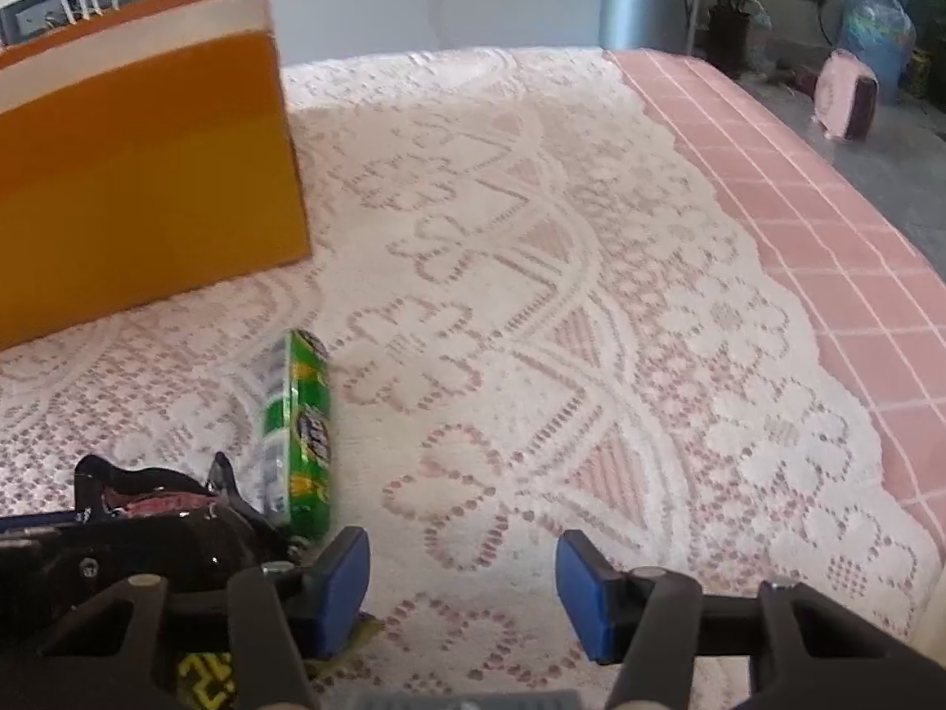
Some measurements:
**Question:** Suppose the planner mirrors the frame horizontally. Which side, left or right, holds the orange box at (112,165)?
**Answer:** right

**Question:** Going by the picture, should the orange box at (112,165) be shifted right or left to make it less off-centre?
**Answer:** right

